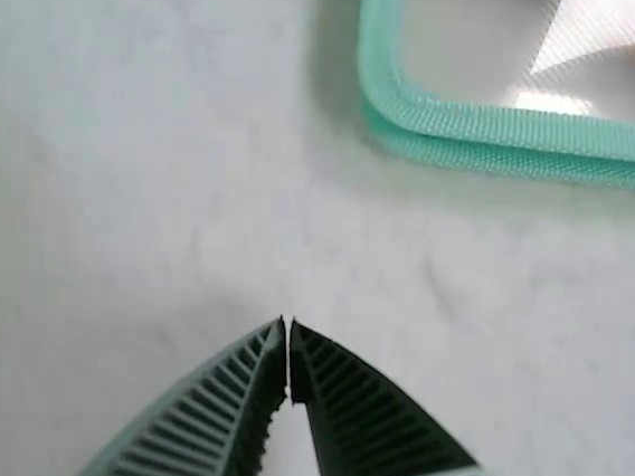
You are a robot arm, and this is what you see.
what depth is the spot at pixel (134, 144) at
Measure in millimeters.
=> 176 mm
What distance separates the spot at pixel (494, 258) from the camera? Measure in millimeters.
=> 172 mm
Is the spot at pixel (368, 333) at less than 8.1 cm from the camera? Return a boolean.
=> false
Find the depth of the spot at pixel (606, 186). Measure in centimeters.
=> 17.4 cm
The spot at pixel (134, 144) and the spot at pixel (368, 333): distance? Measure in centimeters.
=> 10.3 cm
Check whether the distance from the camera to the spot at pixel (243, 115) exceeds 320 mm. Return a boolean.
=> false
